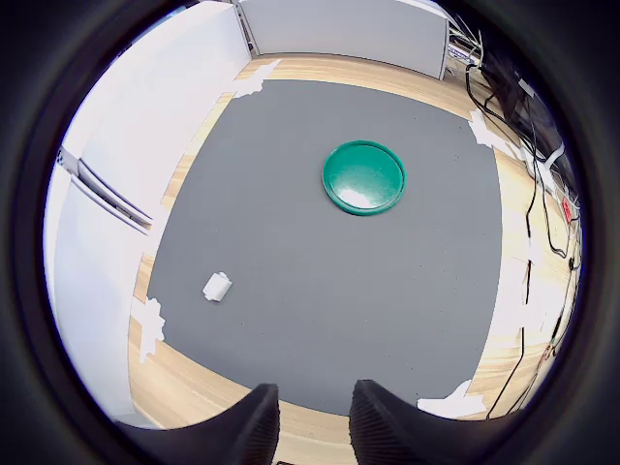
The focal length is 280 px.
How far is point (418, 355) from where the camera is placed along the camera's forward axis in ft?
0.715

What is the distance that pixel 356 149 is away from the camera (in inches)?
11.07

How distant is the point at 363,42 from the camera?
30.0cm

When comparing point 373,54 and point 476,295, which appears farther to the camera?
point 373,54

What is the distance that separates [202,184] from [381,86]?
0.278 m

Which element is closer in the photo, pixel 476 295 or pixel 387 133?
pixel 476 295

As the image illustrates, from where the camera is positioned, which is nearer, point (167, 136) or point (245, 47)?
point (167, 136)

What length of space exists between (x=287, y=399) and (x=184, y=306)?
147 millimetres

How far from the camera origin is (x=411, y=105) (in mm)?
303

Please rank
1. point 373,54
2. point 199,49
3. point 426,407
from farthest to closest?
point 373,54
point 199,49
point 426,407

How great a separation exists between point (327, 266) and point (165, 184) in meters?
0.237

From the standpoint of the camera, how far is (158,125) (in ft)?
0.806

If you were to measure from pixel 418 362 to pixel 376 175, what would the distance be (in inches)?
7.65

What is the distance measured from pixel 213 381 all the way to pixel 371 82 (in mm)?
436

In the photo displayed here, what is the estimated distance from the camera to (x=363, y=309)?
239 millimetres

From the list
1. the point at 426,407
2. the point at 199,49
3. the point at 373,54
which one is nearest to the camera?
the point at 426,407

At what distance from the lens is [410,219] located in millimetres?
257

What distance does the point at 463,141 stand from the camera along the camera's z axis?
27.8cm

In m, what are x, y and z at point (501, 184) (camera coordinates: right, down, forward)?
(0.246, -0.073, 0.255)

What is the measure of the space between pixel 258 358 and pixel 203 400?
10.0cm

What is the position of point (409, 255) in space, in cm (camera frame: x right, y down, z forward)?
(9.1, 1.4, 24.8)

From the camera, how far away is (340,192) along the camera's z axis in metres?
0.270

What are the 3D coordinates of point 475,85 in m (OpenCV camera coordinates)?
(0.318, -0.304, 0.315)
